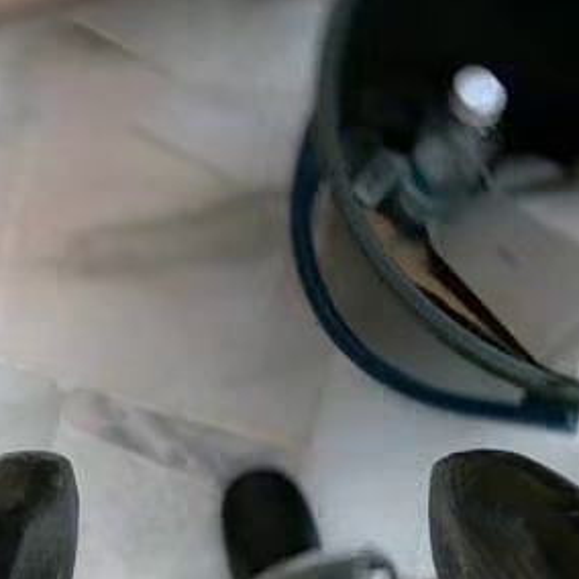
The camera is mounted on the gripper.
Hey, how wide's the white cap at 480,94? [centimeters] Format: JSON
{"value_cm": 3.4}
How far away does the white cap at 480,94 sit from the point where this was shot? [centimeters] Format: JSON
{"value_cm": 52.2}
